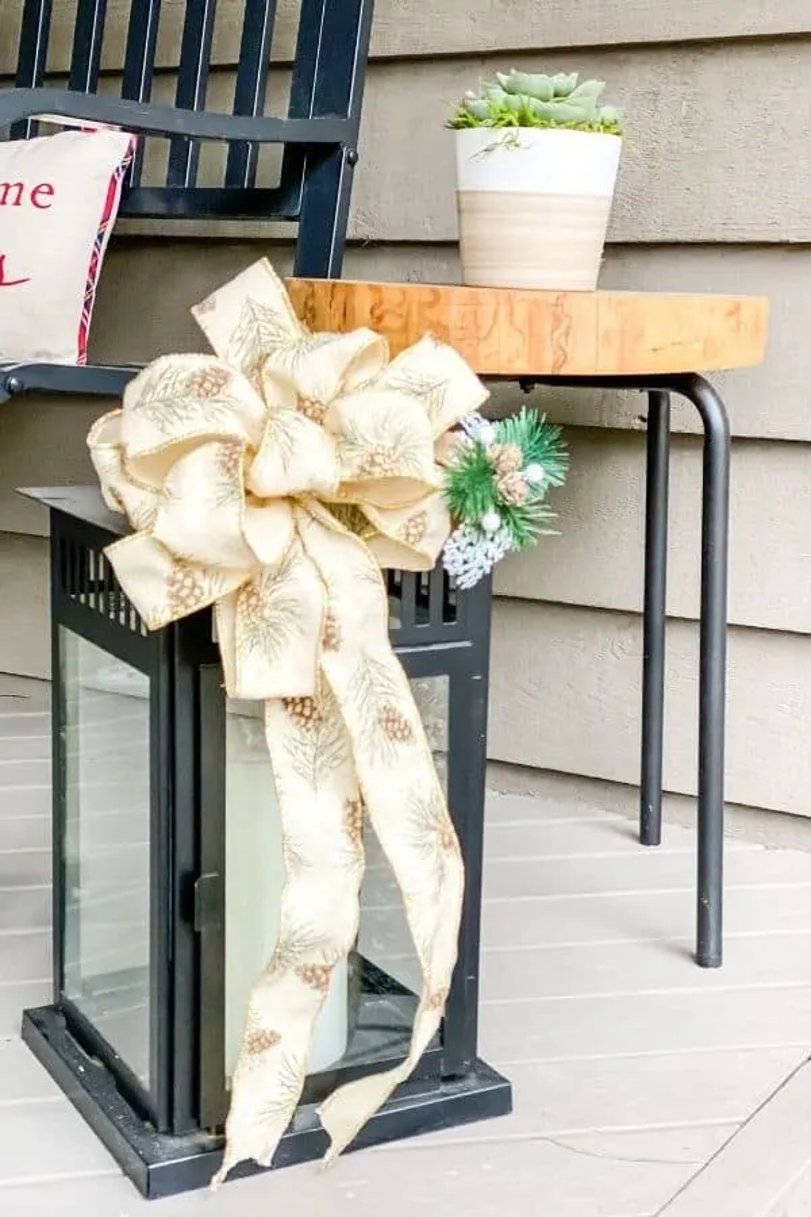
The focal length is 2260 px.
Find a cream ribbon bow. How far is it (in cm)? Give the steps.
Pixel: (304, 633)
Edges: (264, 261), (352, 1133)
Size in the image = √((352 − 264)² + (1133 − 261)²) = 876 px
Physical size ≈ 52.0 cm
Distance from the camera = focal length × physical size / size in the image = 2260 × 52.0 / 876 = 134.2 cm
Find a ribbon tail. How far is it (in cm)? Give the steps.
Pixel: (391, 802)
Edges: (358, 542), (412, 1067)
Size in the image = √((412 − 358)² + (1067 − 542)²) = 528 px
Physical size ≈ 31.8 cm
Distance from the camera = focal length × physical size / size in the image = 2260 × 31.8 / 528 = 136.1 cm
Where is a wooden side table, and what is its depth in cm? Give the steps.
Pixel: (656, 371)
Edges: (537, 295), (721, 960)
Size in the image = √((721 − 537)² + (960 − 295)²) = 690 px
Physical size ≈ 49.3 cm
Distance from the camera = focal length × physical size / size in the image = 2260 × 49.3 / 690 = 161.5 cm
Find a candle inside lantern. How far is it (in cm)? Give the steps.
Pixel: (261, 889)
Edges: (231, 702), (310, 1072)
Size in the image = √((310 − 231)² + (1072 − 702)²) = 378 px
Physical size ≈ 23.8 cm
Distance from the camera = focal length × physical size / size in the image = 2260 × 23.8 / 378 = 142.3 cm
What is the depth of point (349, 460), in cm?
132.4
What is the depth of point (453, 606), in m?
1.430
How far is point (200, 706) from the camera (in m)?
1.375
